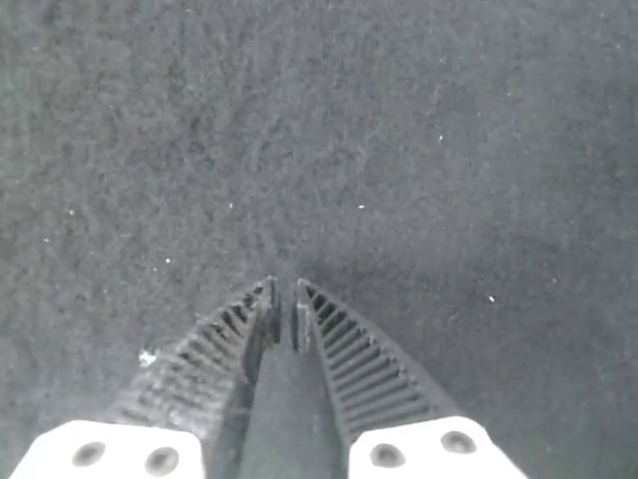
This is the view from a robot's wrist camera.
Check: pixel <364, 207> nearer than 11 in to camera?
yes

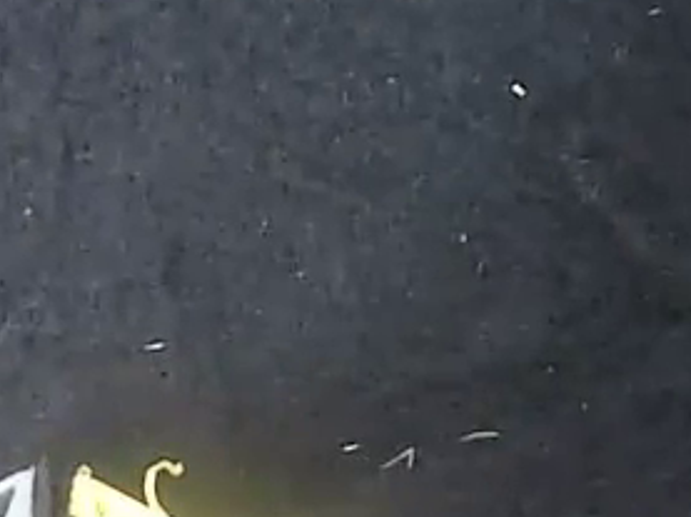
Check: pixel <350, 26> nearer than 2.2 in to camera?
no

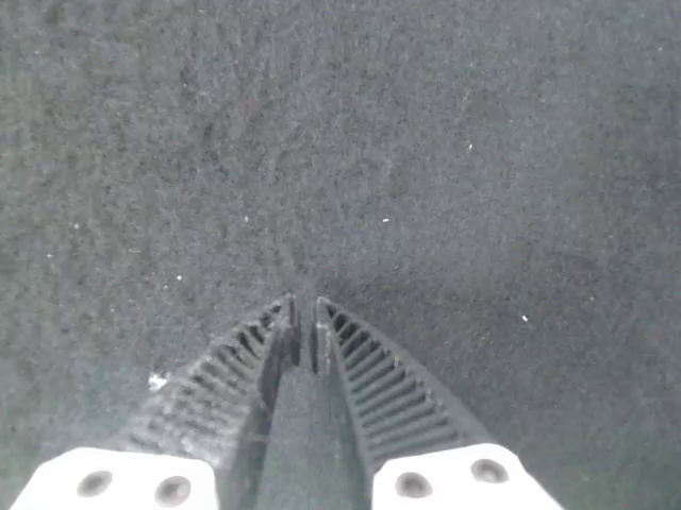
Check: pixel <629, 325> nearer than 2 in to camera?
no

